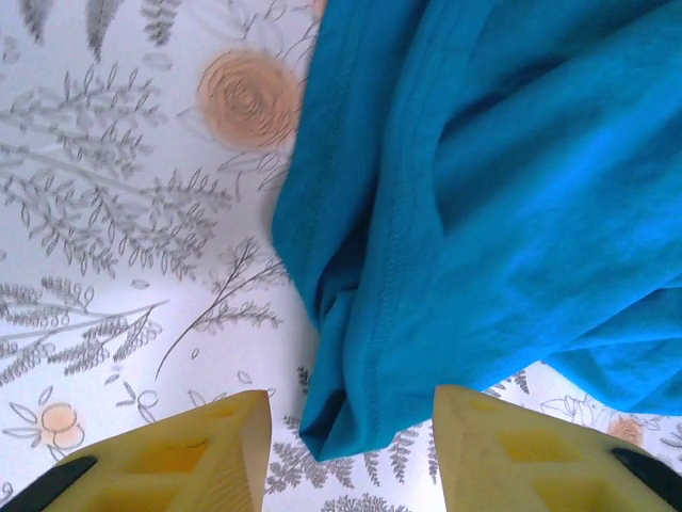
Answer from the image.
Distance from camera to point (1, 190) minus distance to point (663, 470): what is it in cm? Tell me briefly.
It's 8.2 cm farther away.
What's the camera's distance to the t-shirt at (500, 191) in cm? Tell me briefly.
Close to 16.9 cm.
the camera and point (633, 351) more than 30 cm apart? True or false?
False.
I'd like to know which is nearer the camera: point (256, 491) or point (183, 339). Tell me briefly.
It's point (256, 491).
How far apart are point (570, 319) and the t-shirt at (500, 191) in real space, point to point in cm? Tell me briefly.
The distance is about 7.0 cm.
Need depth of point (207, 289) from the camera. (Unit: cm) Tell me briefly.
Its depth is about 16.3 cm.
